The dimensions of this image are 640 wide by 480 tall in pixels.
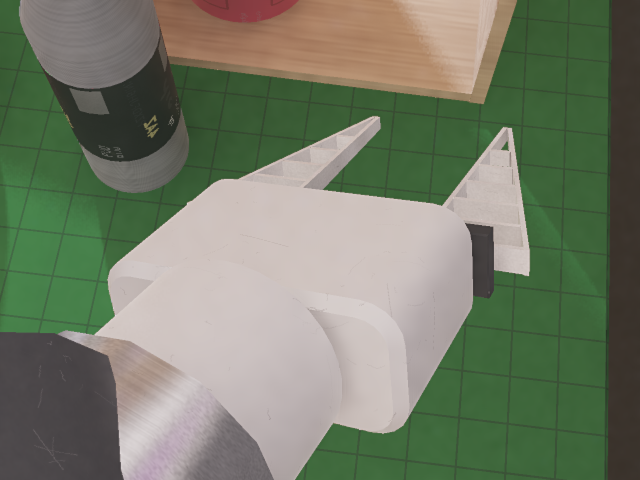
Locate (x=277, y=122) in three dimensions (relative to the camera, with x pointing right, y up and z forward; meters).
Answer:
(-0.025, 0.070, 0.564)

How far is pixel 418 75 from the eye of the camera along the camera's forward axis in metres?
0.57

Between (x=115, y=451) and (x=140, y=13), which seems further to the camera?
(x=140, y=13)

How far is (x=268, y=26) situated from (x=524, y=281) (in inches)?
8.60

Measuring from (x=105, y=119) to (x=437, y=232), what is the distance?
0.829ft

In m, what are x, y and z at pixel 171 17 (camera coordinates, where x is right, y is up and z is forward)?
(-0.091, 0.137, 0.581)

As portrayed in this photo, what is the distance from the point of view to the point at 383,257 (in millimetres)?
250

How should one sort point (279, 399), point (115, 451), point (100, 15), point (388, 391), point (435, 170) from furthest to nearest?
point (435, 170) > point (100, 15) > point (388, 391) > point (279, 399) > point (115, 451)

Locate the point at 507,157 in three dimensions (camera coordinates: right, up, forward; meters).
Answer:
(0.069, 0.030, 0.345)

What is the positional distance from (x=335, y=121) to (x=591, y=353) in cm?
19.8

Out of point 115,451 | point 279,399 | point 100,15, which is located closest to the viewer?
point 115,451

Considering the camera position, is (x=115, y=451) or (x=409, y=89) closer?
(x=115, y=451)

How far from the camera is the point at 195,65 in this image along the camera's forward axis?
577 mm

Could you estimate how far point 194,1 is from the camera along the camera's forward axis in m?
0.58

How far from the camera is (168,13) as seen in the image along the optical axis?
0.58 metres

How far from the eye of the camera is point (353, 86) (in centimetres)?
57.3

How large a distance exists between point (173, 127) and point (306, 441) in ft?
1.03

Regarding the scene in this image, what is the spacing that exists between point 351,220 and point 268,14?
0.33 metres

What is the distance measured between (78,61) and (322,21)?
20.3 cm

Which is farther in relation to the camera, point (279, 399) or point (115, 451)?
point (279, 399)

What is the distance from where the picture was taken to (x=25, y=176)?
0.55 metres

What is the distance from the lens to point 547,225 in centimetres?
54.0

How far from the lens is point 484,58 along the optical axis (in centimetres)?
52.5
